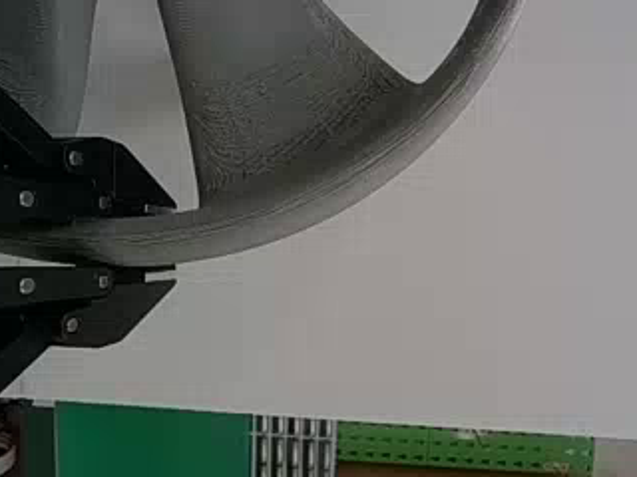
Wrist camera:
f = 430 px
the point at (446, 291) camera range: 0.343 metres
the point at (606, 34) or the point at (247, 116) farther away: the point at (606, 34)
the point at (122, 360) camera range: 0.379 metres
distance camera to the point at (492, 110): 0.328 metres
